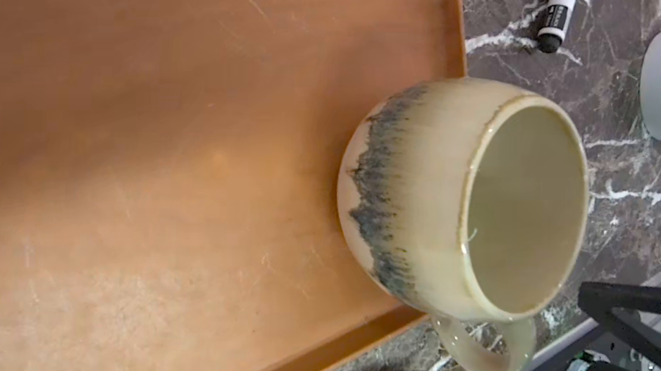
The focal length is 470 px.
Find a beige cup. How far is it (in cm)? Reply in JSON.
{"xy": [460, 187], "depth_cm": 16.7}
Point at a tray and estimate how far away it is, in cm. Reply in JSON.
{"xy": [14, 79], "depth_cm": 17.0}
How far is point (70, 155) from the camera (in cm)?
18.1
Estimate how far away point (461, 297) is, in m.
0.18
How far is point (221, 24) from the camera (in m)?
0.21
